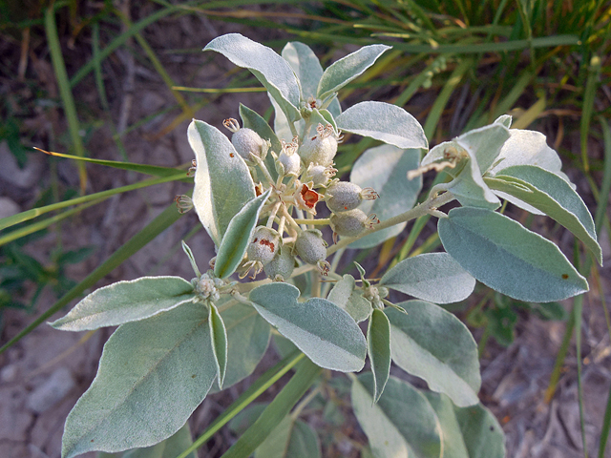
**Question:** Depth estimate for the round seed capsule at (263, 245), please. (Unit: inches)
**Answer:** 4.4 in.

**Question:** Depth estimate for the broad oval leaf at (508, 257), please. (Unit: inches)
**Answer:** 4.1 in.

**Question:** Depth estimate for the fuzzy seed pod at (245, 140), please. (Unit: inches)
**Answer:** 4.7 in.

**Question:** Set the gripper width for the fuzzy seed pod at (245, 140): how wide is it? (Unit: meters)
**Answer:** That'd be about 0.006 m.

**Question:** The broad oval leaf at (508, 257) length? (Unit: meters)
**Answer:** Approximately 0.031 m.

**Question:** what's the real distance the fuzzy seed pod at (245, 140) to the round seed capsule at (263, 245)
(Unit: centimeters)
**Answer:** Approximately 2.5 cm.

